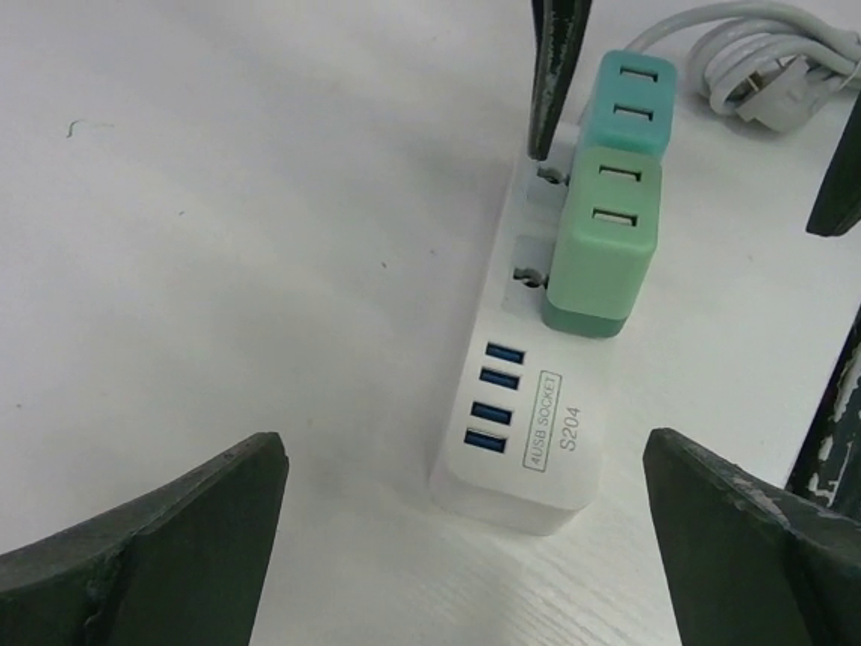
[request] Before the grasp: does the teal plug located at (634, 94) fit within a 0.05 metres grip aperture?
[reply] yes
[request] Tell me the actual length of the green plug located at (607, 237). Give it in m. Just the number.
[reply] 0.058
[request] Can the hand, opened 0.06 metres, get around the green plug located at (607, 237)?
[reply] yes
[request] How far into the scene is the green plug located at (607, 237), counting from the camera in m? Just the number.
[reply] 0.178
